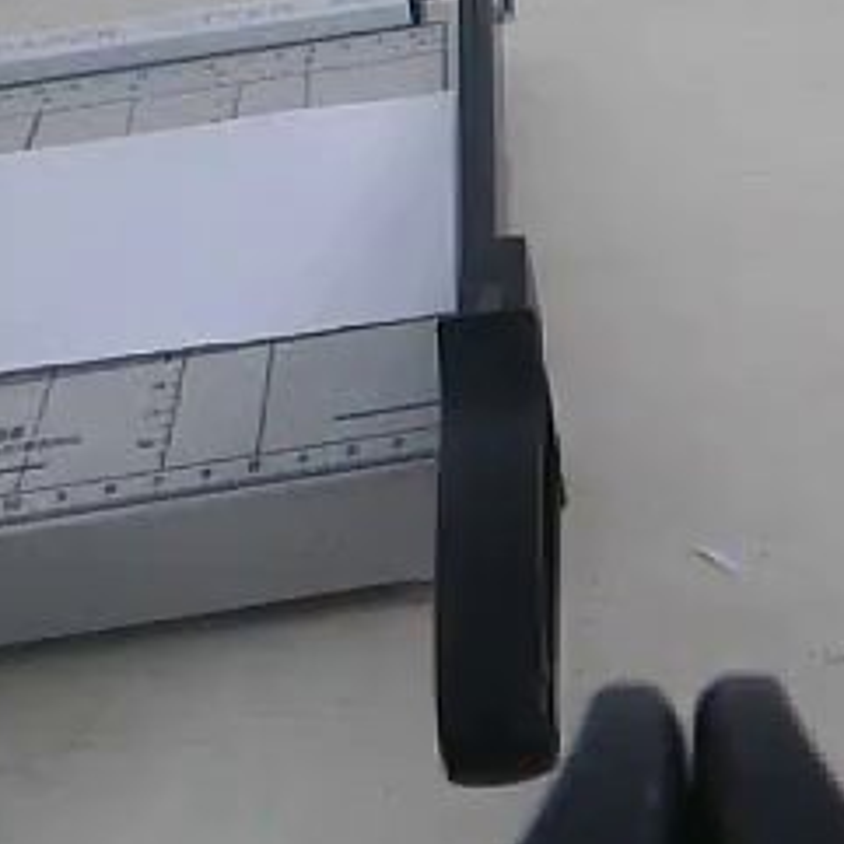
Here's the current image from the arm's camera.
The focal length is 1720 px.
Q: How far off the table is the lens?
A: The camera is at 26 centimetres.
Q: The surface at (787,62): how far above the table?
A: Its height is 0 centimetres.
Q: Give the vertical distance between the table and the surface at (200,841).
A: It's 0 centimetres up.
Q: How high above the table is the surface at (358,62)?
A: Its height is 4 centimetres.
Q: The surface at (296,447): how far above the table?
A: Its height is 4 centimetres.
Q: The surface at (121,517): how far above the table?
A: Its height is 4 centimetres.
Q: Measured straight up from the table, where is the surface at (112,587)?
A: Its height is 2 centimetres.
